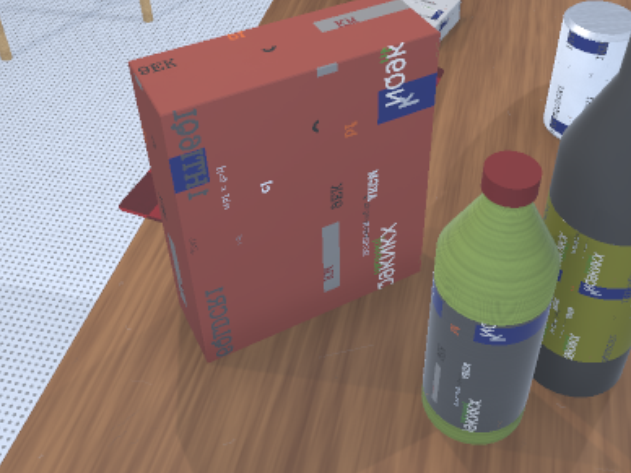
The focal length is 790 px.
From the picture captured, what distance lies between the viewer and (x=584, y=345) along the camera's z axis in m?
0.506

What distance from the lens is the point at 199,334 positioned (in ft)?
1.860

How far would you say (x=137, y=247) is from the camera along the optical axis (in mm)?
657

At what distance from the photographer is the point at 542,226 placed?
0.422 meters

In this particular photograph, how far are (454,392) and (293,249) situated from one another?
13.9 cm

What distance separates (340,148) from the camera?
1.629ft

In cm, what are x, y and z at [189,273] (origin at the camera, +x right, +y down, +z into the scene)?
(-7.9, 2.3, 51.3)

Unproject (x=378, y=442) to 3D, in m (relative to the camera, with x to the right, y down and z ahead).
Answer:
(0.041, 0.133, 0.531)

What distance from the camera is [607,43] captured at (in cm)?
64.3

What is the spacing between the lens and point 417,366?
569 mm

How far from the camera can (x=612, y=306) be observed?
1.562 feet

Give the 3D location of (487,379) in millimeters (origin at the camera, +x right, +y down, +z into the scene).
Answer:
(101, 84, 474)

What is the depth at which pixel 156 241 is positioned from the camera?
66.1 centimetres
